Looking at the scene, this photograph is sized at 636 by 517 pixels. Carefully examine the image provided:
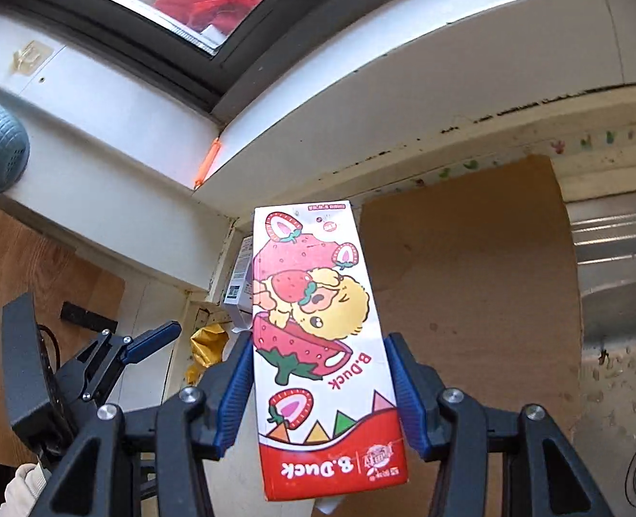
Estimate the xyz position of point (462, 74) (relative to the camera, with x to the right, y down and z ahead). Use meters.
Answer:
(0.086, -0.111, 0.135)

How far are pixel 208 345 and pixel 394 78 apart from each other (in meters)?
0.34

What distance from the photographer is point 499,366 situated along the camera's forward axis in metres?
0.13

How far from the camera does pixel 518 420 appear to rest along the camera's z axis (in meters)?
0.06

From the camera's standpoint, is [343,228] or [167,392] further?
[167,392]

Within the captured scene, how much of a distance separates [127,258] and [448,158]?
347 millimetres

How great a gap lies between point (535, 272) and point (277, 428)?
15.3cm

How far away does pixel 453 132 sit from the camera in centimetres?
17.6

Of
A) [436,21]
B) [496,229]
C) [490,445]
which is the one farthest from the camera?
[496,229]

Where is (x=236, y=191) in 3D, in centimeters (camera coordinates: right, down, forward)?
(-9.3, -7.7, 31.9)

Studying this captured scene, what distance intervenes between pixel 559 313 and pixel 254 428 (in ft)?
0.92

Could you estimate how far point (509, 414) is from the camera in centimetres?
6.7

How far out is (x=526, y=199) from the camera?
15.0 cm

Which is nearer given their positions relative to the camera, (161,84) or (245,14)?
(245,14)

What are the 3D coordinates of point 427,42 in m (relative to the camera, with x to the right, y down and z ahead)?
(0.062, -0.123, 0.124)

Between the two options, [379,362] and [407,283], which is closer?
[379,362]

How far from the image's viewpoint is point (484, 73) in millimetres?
128

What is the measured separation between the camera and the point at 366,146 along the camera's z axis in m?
0.22

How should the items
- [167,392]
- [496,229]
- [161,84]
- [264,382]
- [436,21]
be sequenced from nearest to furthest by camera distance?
[264,382] < [436,21] < [496,229] < [161,84] < [167,392]

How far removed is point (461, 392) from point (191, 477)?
0.255 ft

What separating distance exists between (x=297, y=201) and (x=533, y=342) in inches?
9.68

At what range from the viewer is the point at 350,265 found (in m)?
0.13

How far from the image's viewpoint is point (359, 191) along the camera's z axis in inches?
10.04
